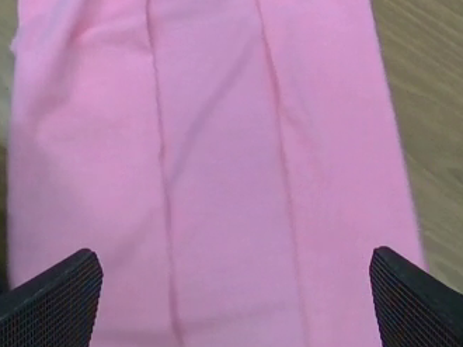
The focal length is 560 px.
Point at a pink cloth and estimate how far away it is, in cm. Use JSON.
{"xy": [204, 139], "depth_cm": 36.9}
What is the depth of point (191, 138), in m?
0.369
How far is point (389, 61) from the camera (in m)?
0.386
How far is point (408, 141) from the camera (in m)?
0.373
